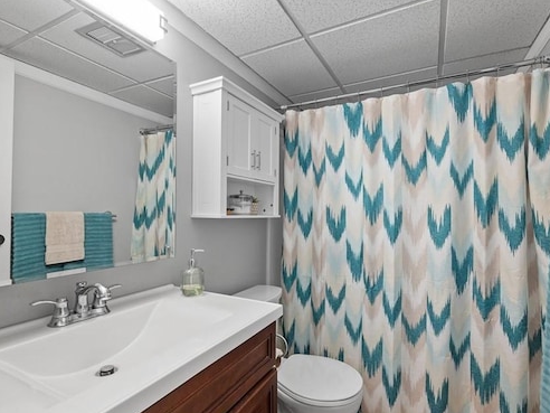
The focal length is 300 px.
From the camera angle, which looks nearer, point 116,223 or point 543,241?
point 116,223

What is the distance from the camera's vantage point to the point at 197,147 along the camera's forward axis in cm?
153

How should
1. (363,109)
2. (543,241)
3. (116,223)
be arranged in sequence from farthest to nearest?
(363,109)
(543,241)
(116,223)

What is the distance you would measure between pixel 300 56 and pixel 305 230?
3.55 feet

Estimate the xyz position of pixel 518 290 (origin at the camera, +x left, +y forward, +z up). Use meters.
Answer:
(-1.21, 1.42, -0.42)

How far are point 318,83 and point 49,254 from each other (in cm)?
188

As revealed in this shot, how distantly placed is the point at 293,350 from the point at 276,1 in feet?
6.73

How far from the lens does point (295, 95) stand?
2.38 metres

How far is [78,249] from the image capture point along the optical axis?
1.06m

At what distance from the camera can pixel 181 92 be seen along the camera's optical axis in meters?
1.49

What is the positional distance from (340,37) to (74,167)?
55.9 inches

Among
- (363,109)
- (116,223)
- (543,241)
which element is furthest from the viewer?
(363,109)

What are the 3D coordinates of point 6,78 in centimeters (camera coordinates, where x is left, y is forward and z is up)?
(77, 89, 36)

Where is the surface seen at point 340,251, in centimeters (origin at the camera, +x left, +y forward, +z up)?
(-43, 190, -29)

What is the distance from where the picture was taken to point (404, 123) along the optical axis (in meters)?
1.74

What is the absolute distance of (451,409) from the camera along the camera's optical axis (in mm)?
1585

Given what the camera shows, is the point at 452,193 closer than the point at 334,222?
Yes

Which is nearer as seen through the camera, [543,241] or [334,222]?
[543,241]

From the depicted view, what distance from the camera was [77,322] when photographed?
97 centimetres

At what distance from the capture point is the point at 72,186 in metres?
1.03

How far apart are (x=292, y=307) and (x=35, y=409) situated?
1.59m

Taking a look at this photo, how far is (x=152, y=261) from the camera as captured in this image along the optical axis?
1.31m

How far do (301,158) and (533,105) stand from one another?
4.14 feet
